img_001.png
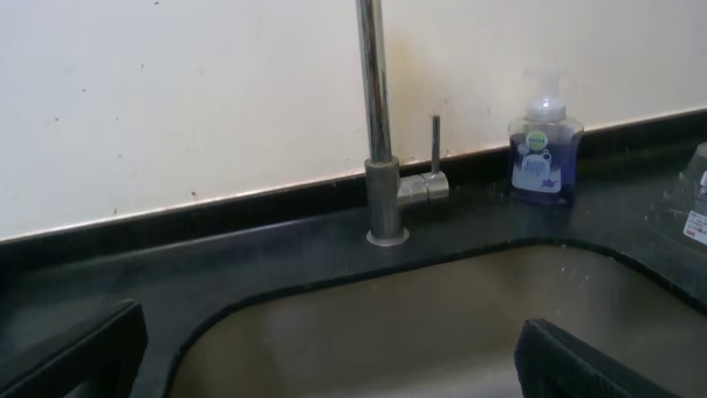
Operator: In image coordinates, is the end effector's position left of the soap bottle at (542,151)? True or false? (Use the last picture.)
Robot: True
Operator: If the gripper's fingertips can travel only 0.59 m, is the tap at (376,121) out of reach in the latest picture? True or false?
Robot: False
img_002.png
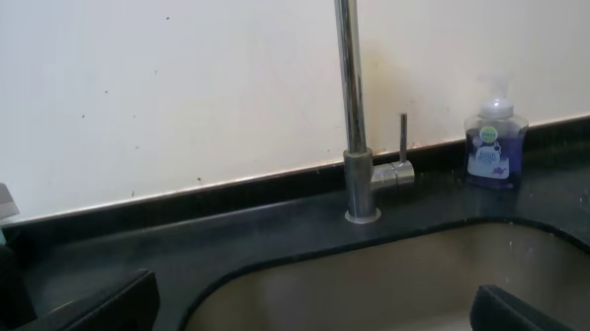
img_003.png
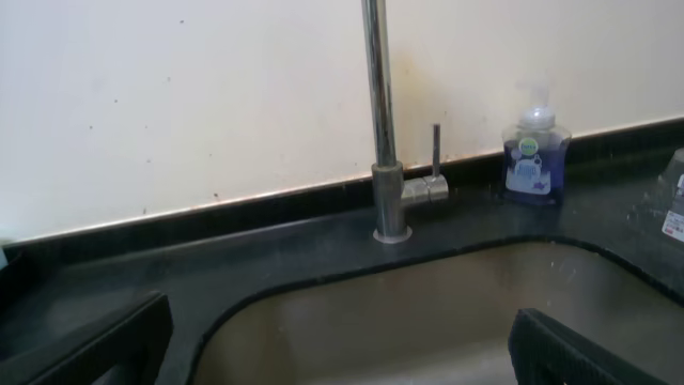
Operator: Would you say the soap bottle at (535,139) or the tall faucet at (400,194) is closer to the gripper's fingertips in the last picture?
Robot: The tall faucet
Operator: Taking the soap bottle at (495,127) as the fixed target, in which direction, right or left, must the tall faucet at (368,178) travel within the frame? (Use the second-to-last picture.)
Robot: Right
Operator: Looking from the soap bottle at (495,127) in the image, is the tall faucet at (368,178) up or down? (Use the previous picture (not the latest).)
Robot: Down
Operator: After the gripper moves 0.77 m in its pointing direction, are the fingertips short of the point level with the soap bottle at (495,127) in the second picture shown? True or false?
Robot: False
